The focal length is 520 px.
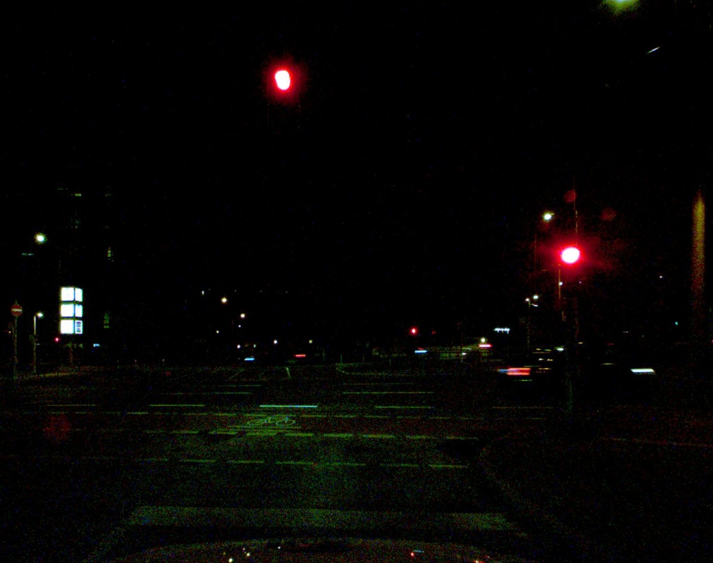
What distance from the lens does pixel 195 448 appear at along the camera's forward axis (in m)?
7.33

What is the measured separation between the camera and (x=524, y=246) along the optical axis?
174ft

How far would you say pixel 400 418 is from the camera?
10949mm

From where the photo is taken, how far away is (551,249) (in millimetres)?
52424

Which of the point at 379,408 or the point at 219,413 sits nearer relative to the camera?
the point at 219,413

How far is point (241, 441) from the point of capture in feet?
26.7

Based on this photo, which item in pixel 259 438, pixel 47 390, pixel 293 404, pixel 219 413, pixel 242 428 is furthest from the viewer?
pixel 47 390

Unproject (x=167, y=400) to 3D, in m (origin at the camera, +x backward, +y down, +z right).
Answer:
(-14.13, 3.38, -5.48)

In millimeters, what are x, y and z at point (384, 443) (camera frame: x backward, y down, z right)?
(-8150, 2573, 428)

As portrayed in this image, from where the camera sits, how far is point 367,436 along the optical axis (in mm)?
8757

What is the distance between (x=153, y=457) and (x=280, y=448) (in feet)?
6.06

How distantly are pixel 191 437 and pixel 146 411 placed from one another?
153 inches

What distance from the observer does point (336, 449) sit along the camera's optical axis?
7.61 meters

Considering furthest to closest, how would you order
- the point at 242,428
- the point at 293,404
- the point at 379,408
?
1. the point at 293,404
2. the point at 379,408
3. the point at 242,428

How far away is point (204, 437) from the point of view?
27.3 feet

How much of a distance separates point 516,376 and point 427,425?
5.72 m

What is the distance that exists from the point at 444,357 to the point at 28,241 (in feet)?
167

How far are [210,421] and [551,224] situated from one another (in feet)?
157

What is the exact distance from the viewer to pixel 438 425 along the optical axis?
10.1 meters

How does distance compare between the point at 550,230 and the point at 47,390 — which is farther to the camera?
the point at 550,230

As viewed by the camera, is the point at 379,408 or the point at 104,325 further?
the point at 104,325

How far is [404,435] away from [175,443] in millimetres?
3908

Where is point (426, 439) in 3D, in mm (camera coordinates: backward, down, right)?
(-8653, 2641, 1149)
